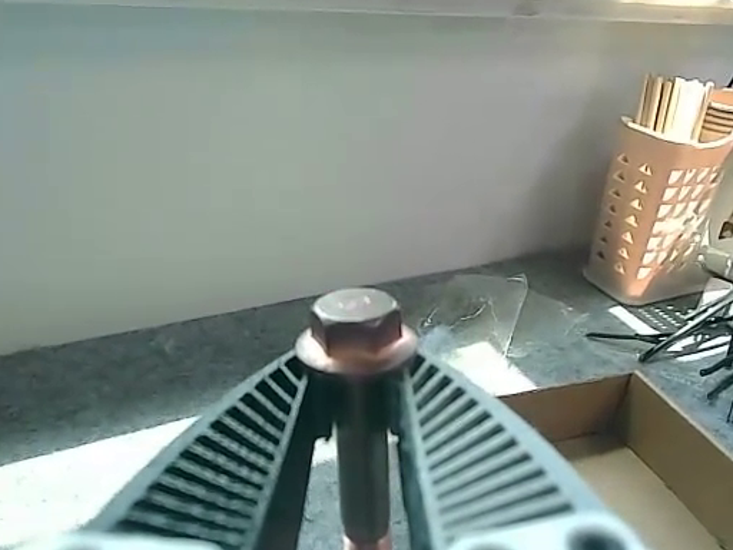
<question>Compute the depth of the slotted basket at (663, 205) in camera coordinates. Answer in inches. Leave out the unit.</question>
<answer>22</answer>
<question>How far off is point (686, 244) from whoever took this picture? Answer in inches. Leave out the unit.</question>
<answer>24</answer>
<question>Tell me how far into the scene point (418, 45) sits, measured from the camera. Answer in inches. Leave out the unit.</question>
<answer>20</answer>
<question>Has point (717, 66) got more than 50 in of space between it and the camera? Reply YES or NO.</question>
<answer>NO</answer>
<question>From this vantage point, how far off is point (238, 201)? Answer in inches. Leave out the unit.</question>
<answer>19</answer>
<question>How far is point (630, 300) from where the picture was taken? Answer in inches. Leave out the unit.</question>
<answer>24</answer>
